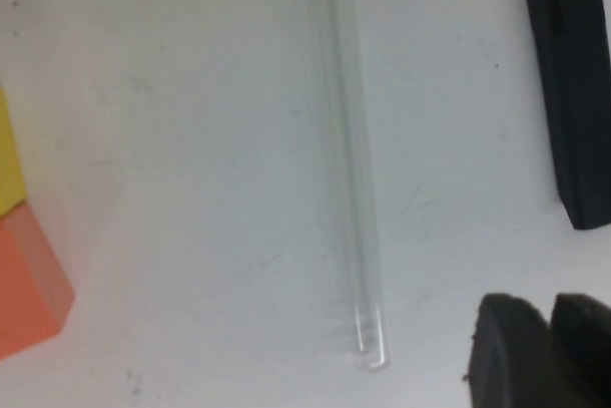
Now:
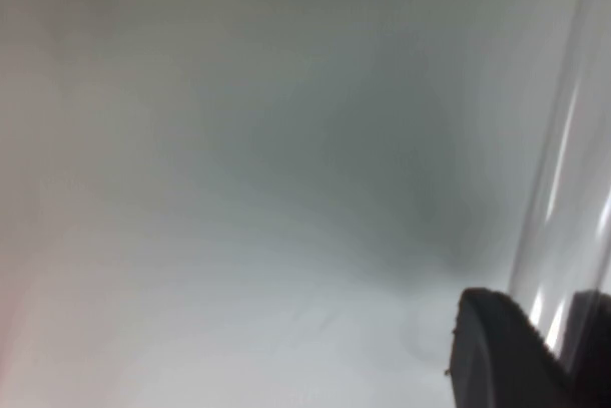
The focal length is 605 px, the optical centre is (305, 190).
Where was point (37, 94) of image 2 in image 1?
[129, 117]
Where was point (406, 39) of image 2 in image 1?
[336, 92]
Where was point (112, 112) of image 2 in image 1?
[169, 129]
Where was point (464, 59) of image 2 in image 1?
[370, 104]
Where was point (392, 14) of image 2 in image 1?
[328, 78]
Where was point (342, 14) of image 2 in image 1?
[300, 77]
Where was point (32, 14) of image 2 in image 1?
[130, 73]
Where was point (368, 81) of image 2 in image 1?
[315, 115]
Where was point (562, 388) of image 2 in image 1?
on the gripper
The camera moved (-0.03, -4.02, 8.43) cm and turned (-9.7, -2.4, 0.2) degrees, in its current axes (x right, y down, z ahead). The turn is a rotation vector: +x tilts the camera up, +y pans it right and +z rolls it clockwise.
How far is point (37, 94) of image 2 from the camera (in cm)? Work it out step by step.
In image 1: (129, 117)
Lens distortion: small
With the camera's turn undone = (129, 117) rotated by (9.7, 2.4, -0.2) degrees = (150, 12)
Disparity in x = 150 - 37 = 113 px
Pixels from centre = 150 - 305 = -155 px
Depth = (focal length * move right - pixels from centre * move ahead) / disparity = (605 * (-0.03) - (-155) * 8.43) / 113 = (-18.15 - (-1306.65)) / 113 = 1288.5 / 113 = 11.4 cm
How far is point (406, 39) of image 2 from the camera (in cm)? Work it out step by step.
In image 1: (336, 92)
Lens distortion: small
With the camera's turn undone = (336, 92) rotated by (9.7, 2.4, -0.2) degrees = (363, -18)
Disparity in y = -18 - 39 = -57 px
Pixels from centre = -18 - 190 = -208 px
Depth = (focal length * move down - pixels from centre * move ahead) / disparity = (605 * (-4.02) - (-208) * 8.43) / (-57) = (-2432.1 - (-1753.44)) / (-57) = -678.66 / (-57) = 11.9 cm
